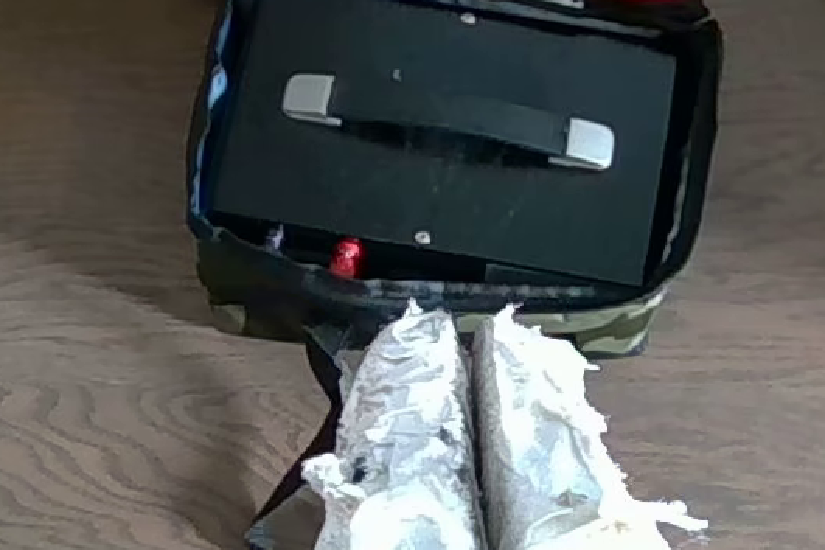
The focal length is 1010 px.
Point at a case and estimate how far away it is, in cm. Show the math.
Position in the image: (451, 181)
Opposite edges: (196, 96), (704, 199)
Apparent size = √((704 - 196)² + (199 - 96)²) = 518 px
Actual size ≈ 30.3 cm
Depth = focal length · actual size / apparent size = 1010 · 30.3 / 518 = 59.1 cm
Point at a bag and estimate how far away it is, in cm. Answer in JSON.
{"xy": [609, 327], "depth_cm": 60.5}
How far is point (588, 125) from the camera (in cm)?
59.4
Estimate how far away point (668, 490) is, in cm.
68.4
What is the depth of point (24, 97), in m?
0.777
